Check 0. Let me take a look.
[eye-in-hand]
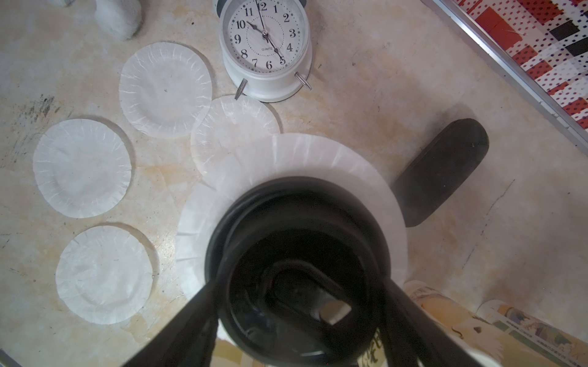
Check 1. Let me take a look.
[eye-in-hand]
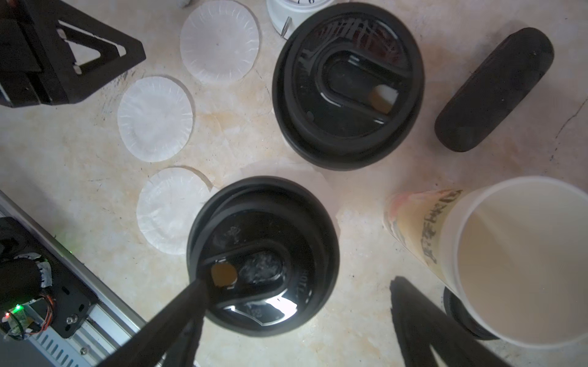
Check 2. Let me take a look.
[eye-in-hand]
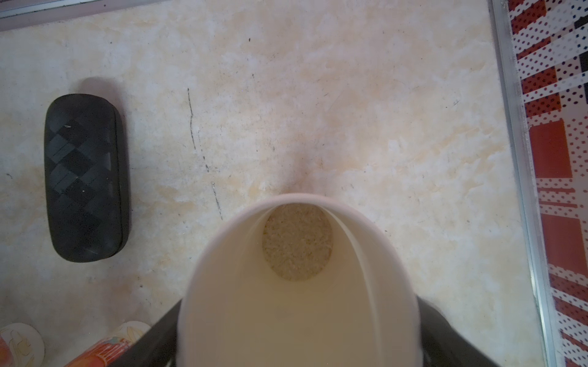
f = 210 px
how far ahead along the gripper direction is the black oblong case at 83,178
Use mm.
121 mm.
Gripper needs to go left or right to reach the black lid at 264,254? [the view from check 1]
Left.
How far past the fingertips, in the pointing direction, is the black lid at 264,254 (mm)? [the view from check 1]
20 mm.
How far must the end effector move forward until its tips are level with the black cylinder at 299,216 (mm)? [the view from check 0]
7 mm.
